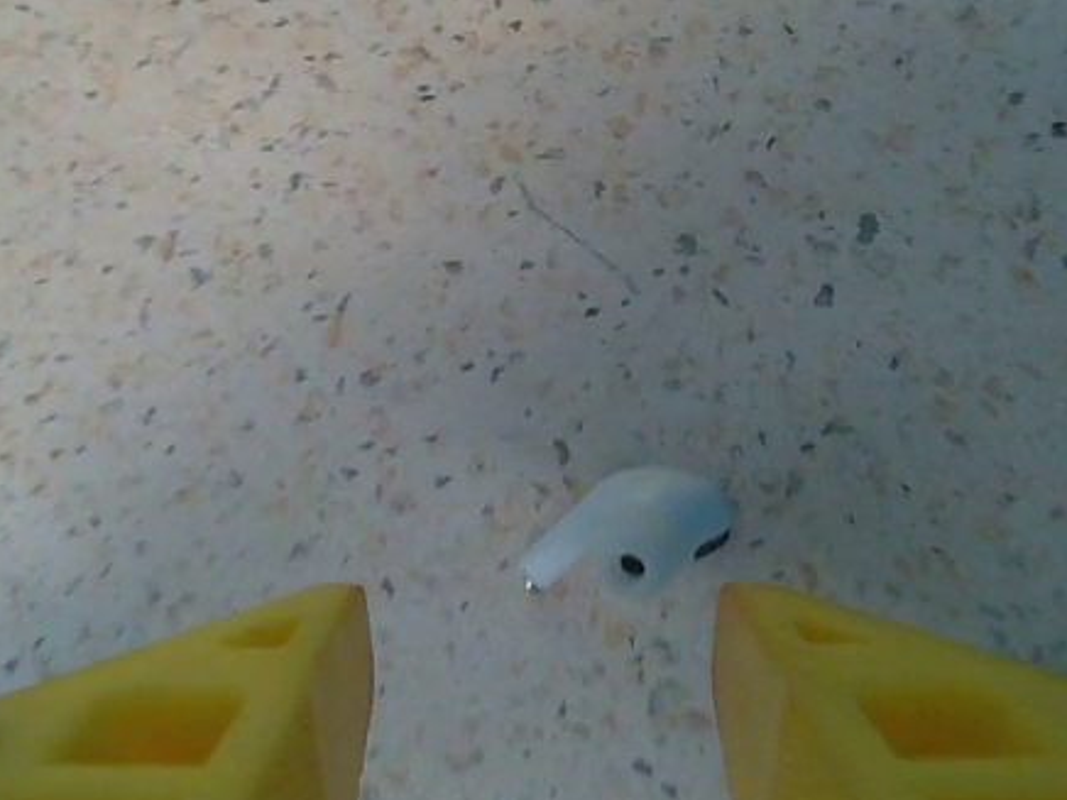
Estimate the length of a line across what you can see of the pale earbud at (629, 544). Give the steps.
Real span ≈ 1.7 cm
Endpoints: (592, 489), (659, 588)
Span in pixels = sqrt((659 - 592)^2 + (588 - 489)^2) = 120 px
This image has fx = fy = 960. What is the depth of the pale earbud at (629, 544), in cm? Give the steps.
Distance = focal length * real span / span in pixels = 960 * 1.7 / 120 = 13.6 cm
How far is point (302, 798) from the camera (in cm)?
7.0
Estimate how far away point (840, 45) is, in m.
0.149
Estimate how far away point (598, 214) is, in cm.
15.6
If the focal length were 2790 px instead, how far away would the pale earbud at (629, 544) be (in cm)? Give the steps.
Distance = focal length * real span / span in pixels = 2790 * 1.7 / 120 = 39.5 cm
